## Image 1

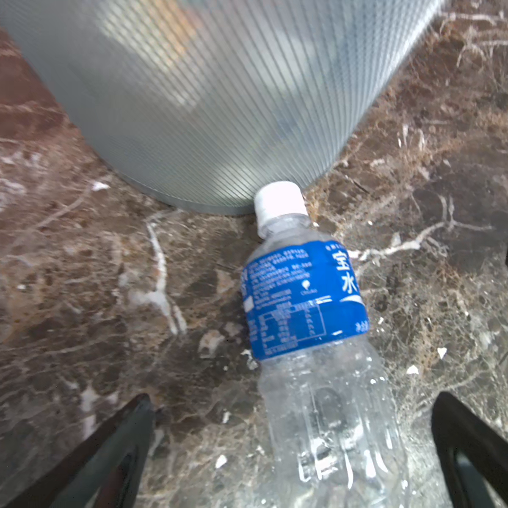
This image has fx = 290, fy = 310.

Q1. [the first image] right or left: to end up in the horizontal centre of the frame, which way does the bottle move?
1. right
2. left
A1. 2

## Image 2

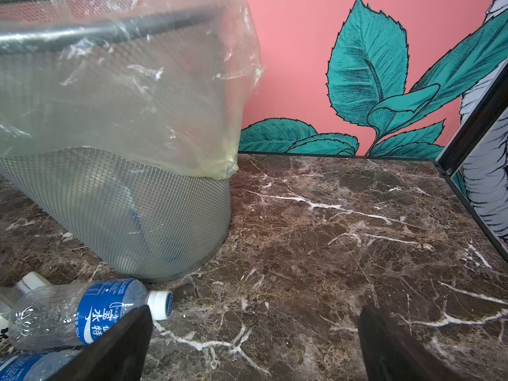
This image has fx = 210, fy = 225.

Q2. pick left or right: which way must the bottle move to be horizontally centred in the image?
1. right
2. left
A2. 1

